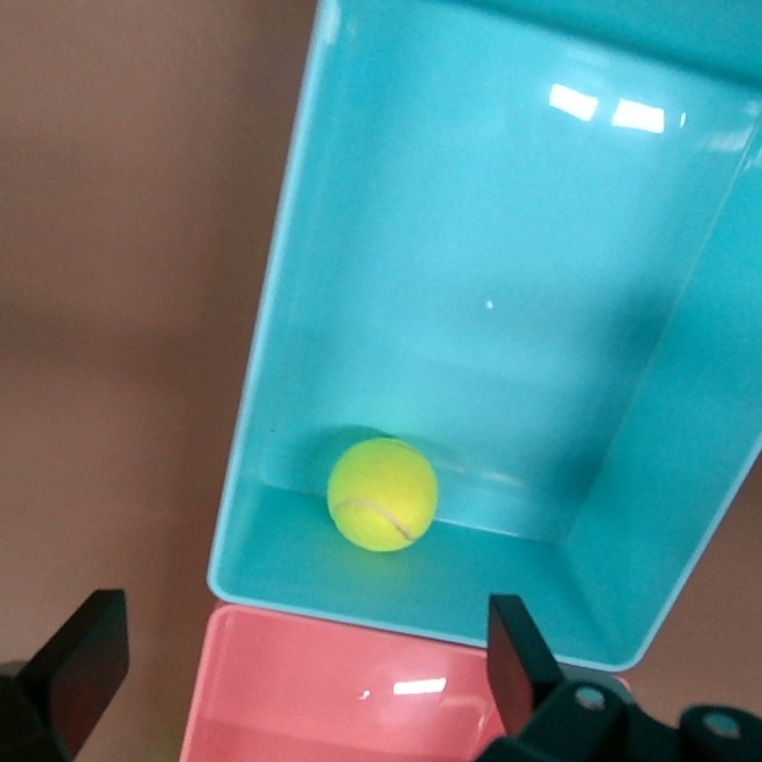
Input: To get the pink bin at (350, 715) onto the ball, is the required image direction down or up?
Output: up
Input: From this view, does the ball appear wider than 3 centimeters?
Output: Yes
